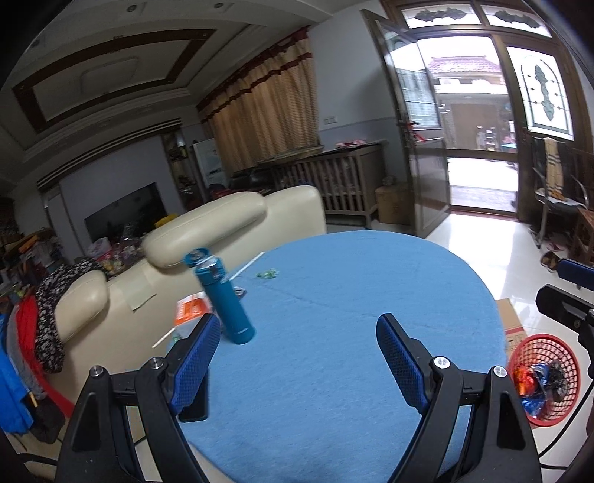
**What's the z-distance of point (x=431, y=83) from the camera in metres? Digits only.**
1.47

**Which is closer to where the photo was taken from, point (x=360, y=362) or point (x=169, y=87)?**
point (x=360, y=362)

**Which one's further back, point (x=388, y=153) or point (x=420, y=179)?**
point (x=388, y=153)

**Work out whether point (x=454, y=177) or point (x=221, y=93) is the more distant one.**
point (x=221, y=93)

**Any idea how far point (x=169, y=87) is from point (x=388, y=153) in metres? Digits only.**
3.93

